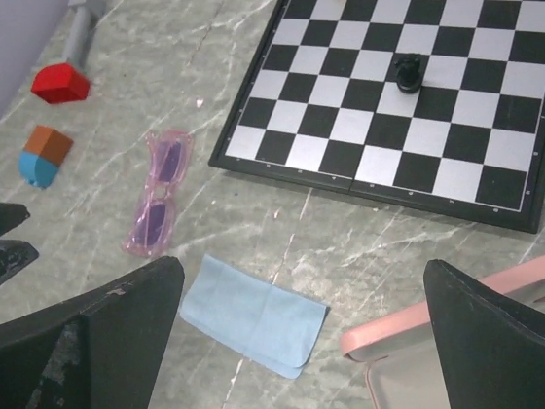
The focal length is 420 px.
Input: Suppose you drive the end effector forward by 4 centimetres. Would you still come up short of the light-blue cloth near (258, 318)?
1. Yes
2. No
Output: 1
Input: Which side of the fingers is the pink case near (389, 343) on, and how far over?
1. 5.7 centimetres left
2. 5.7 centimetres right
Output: 2
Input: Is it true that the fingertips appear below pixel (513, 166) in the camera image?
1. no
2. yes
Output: 2
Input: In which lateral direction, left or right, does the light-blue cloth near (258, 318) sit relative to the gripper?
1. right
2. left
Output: 2
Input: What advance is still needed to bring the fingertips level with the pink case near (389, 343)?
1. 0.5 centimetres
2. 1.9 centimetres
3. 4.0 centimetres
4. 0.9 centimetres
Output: 3
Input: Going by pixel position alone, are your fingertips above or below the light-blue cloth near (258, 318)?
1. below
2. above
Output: 2
